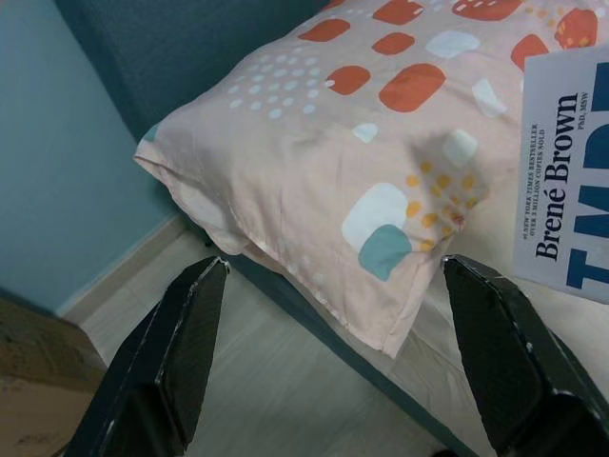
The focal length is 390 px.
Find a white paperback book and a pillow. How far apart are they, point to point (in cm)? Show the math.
White paperback book: pixel (561, 240), depth ≈ 25.1 cm
Pillow: pixel (343, 152), depth ≈ 37.6 cm
Difference across the image ≈ 15.4 cm
Depth difference = 37.6 - 25.1 = 12.5 cm
Total distance = √(difference across the image² + depth difference²) = √(15.4² + 12.5²) = 19.8 cm
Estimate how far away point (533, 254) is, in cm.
27.0
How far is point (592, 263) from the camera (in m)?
0.238
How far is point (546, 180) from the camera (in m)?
0.248
